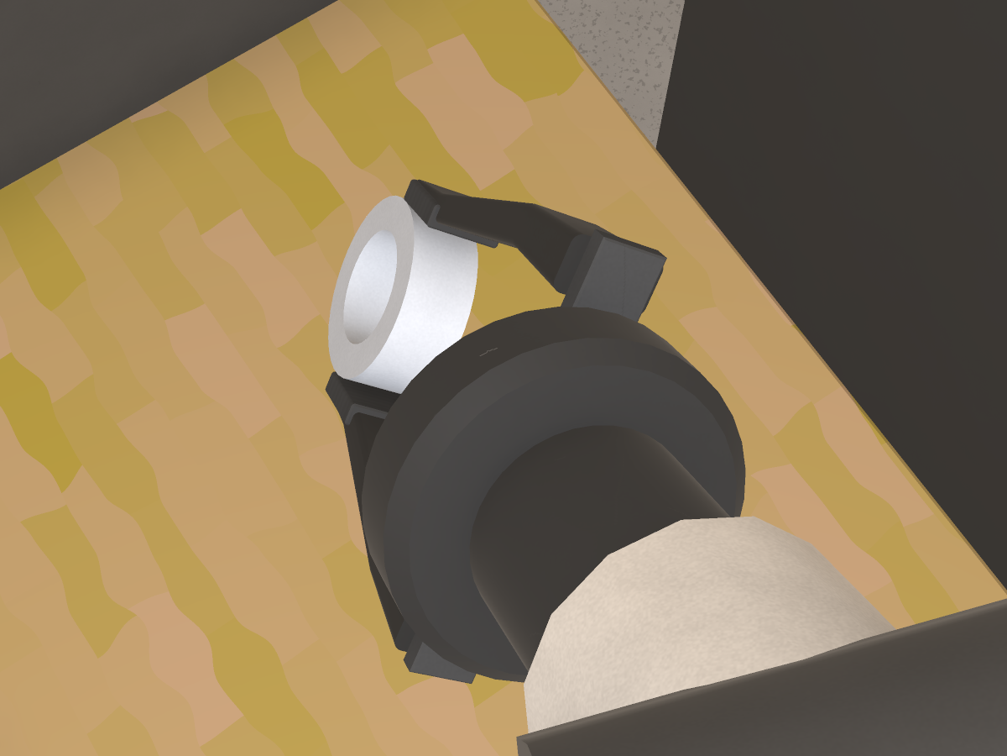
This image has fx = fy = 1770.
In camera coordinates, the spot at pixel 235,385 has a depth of 29 inches.
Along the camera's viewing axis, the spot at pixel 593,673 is 11 inches out.
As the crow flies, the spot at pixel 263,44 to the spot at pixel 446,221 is 15 inches.
